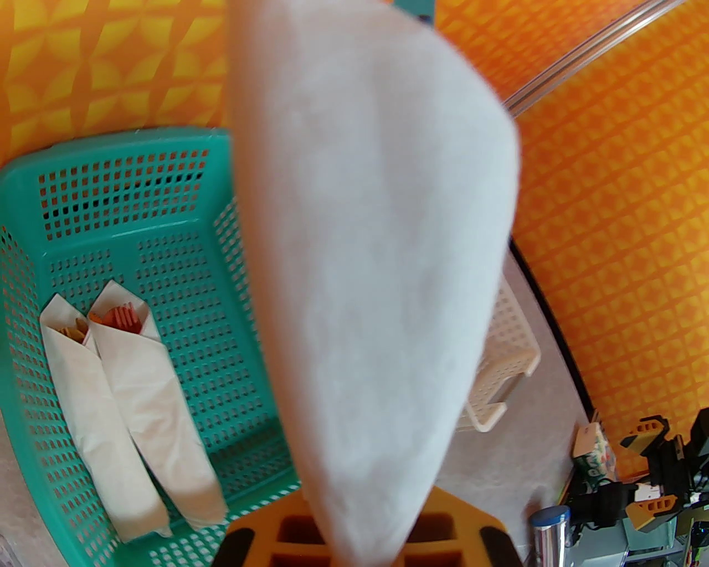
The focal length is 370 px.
camera range to pixel x=651, y=234: 56.4 centimeters.
more remote of pixel x=68, y=268 and pixel x=563, y=423: Pixel x=563, y=423.
pixel x=131, y=248 / pixel x=68, y=268 distance: 7.2 centimeters.
pixel x=76, y=277 depth (from camera): 26.7 centimeters.
nearer to lens (pixel x=180, y=421 / pixel x=498, y=374): Pixel x=180, y=421.
pixel x=131, y=248 distance from viewpoint: 31.0 centimeters.
distance between pixel x=651, y=234 and pixel x=76, y=277: 92.0 centimeters.
